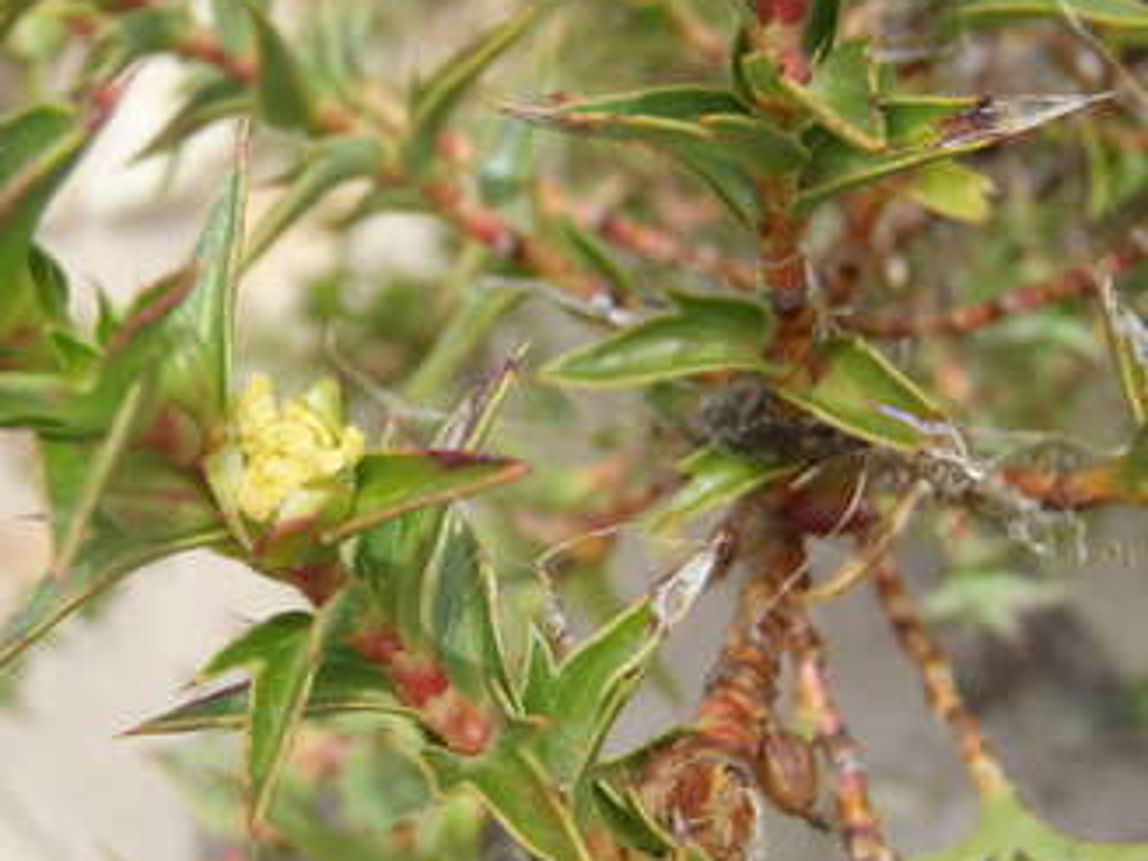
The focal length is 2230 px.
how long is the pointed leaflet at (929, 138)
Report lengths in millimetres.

Best guess, 13mm.

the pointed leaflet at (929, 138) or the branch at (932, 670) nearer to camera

The pointed leaflet is closer.

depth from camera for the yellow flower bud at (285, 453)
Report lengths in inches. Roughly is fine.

3in.

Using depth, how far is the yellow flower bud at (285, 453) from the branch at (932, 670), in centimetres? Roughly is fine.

~5cm

